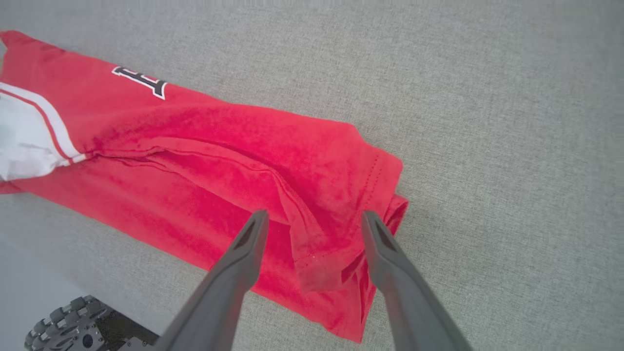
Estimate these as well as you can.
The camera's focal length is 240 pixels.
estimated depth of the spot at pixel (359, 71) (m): 0.207
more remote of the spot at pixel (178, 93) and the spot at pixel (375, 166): spot at pixel (178, 93)
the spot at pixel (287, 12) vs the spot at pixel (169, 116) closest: spot at pixel (169, 116)
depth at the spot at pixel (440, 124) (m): 0.189
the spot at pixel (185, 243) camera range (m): 0.200
